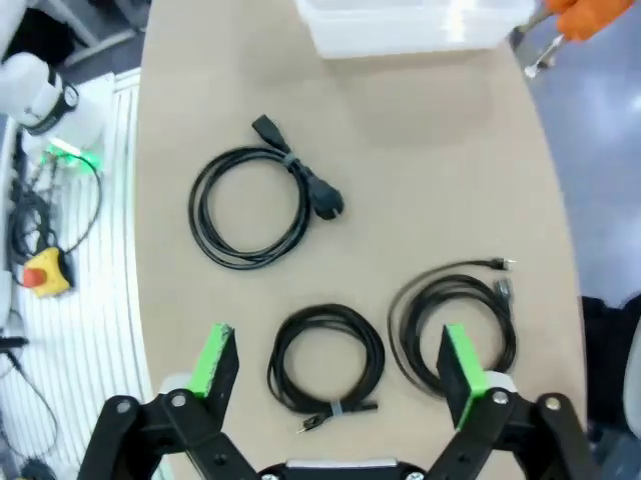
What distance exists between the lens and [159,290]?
1.428 feet

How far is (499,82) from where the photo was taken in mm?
462

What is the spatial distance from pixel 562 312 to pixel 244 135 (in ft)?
1.619

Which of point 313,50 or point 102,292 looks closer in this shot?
point 313,50

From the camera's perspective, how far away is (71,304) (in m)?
0.584

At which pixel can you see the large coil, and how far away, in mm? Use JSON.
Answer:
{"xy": [251, 204], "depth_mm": 447}

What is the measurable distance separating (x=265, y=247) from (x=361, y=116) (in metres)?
0.212

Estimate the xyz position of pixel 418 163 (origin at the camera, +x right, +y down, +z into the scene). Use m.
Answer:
(0.125, -0.109, 0.448)

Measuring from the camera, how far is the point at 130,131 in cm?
63.3

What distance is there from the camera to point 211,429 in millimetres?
82

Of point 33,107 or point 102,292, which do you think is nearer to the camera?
point 33,107

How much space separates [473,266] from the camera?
427 mm

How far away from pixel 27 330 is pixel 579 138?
2182mm

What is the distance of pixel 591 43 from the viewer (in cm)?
148.3

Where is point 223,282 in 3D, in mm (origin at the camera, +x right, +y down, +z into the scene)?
(-119, 42, 434)

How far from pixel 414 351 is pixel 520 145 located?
0.321 m

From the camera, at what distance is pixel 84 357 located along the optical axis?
0.567 m

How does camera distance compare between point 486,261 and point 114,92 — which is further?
point 114,92
